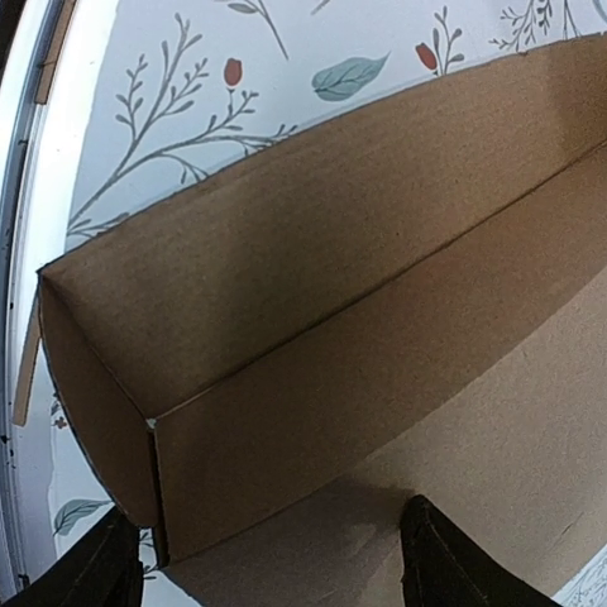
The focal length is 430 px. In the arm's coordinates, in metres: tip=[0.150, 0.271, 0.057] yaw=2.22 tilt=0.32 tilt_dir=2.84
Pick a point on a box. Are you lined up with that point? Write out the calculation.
Box: pixel (410, 300)
Going straight down, the gripper lands at: (270, 523)
Offset right in the picture ≈ 0.053 m
Offset up in the picture ≈ 0.043 m
Picture right, in the arm's axes = (cos(yaw), sin(yaw)) = (cos(2.22), sin(2.22)) = (-0.605, 0.797)
Picture up, in the arm's axes = (-sin(yaw), cos(yaw)) = (-0.797, -0.605)
Move = offset right × picture right + offset up × picture up = 0.053 × (-0.605, 0.797) + 0.043 × (-0.797, -0.605) = (-0.066, 0.016) m
Goal = tip + move = (0.150, 0.271) + (-0.066, 0.016) = (0.084, 0.287) m
Distance to move = √((-0.066)² + 0.016²) = 0.068 m
Lined up (within 0.02 m)? 0.068 ≥ 0.02, so no
